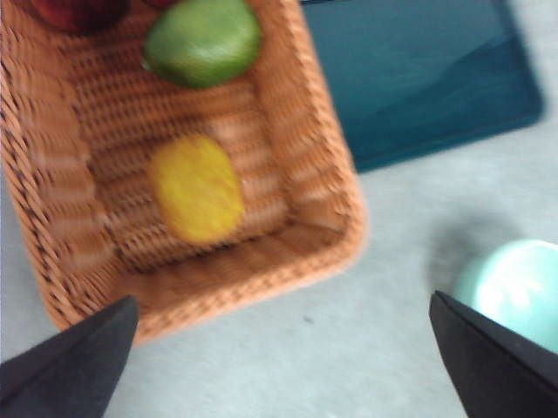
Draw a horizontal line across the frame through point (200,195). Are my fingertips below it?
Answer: Yes.
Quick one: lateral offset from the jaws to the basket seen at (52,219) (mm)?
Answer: It comes to 131 millimetres left.
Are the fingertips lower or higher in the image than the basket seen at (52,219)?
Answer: The fingertips are lower in the image.
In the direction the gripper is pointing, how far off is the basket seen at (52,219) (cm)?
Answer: The basket seen at (52,219) is 10.1 centimetres ahead.
